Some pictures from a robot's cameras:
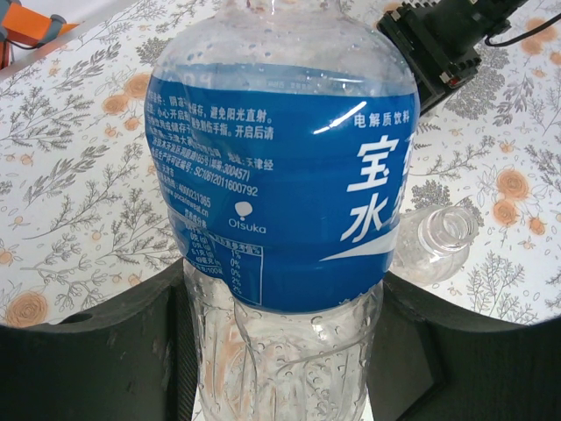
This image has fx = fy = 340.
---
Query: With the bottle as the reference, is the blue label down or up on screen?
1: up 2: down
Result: 2
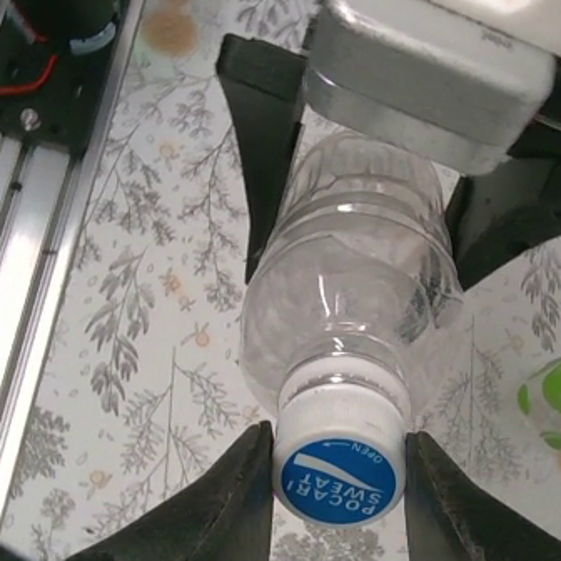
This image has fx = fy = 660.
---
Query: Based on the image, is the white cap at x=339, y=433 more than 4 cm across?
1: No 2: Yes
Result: 1
